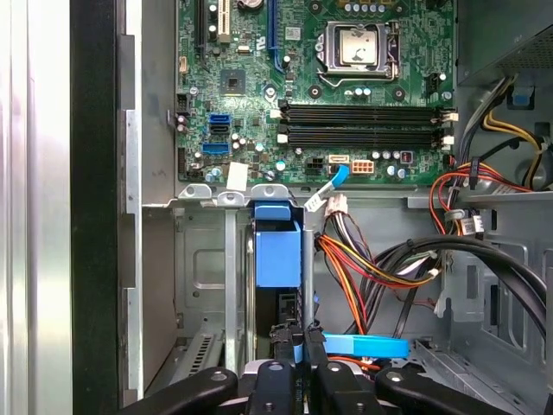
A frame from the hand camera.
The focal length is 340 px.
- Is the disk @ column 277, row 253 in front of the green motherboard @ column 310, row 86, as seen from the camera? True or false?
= True
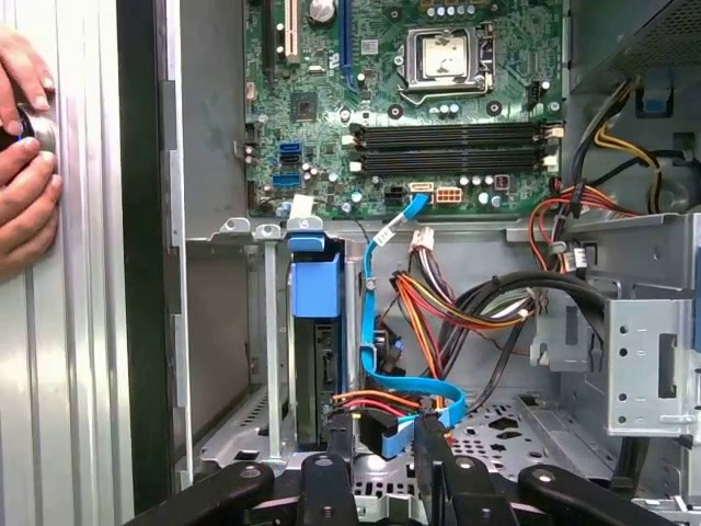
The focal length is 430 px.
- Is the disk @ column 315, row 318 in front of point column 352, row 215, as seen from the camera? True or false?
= True
